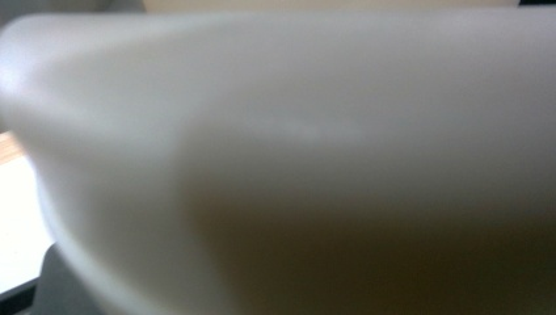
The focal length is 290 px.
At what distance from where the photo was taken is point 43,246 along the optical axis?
15.2 cm

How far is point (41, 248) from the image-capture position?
0.151 m

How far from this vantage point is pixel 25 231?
159mm

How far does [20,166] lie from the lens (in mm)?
204

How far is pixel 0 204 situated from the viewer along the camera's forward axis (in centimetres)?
17.6
